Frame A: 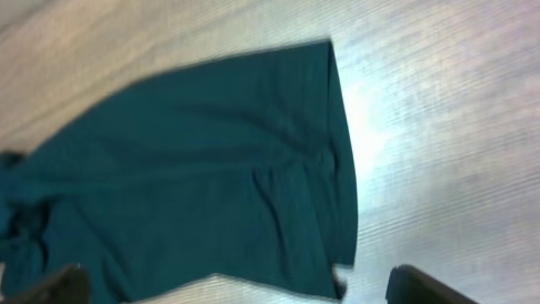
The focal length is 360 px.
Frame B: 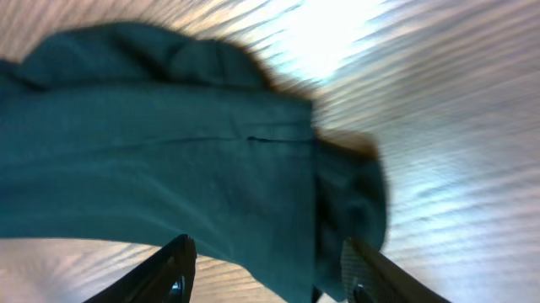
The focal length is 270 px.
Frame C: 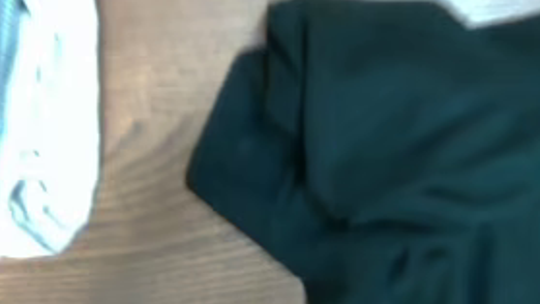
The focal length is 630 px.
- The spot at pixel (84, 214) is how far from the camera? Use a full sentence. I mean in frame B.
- Seen from the camera, the spot at pixel (84, 214) lies at a depth of 25.4 cm.
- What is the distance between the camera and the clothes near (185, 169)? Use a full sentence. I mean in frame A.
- As far as I can tell, the clothes near (185, 169) are 44.6 cm from the camera.
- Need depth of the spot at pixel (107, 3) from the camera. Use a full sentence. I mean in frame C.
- The scene depth at the spot at pixel (107, 3) is 39.2 cm.
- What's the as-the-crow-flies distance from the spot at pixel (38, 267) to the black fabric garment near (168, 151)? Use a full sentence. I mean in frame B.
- The direct distance between the spot at pixel (38, 267) and the black fabric garment near (168, 151) works out to 42.2 cm.
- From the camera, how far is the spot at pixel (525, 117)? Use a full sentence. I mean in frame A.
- The estimated depth of the spot at pixel (525, 117) from the camera is 36.8 cm.
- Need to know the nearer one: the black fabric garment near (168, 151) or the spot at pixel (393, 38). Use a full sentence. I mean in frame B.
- Comparing how far the black fabric garment near (168, 151) and the spot at pixel (393, 38) are from the camera, the nearer is the spot at pixel (393, 38).
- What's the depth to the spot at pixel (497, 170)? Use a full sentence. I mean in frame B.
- Looking through the camera, the spot at pixel (497, 170) is about 15.6 cm away.
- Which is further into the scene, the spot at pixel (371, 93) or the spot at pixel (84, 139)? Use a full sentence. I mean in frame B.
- Of the spot at pixel (371, 93) and the spot at pixel (84, 139), the one farther from the camera is the spot at pixel (84, 139).
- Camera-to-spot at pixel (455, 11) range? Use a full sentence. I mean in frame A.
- The spot at pixel (455, 11) lies at roughly 38.7 cm from the camera.
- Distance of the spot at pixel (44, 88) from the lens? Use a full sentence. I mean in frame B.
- As far as I can tell, the spot at pixel (44, 88) is 22.5 cm from the camera.
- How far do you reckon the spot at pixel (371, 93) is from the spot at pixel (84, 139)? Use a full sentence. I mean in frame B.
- The distance separating the spot at pixel (371, 93) and the spot at pixel (84, 139) is roughly 21.3 cm.
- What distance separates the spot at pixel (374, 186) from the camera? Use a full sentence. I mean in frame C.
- In camera coordinates, the spot at pixel (374, 186) has a depth of 31.1 cm.
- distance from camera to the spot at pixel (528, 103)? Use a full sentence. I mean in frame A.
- The distance from the camera to the spot at pixel (528, 103) is 36.8 cm.
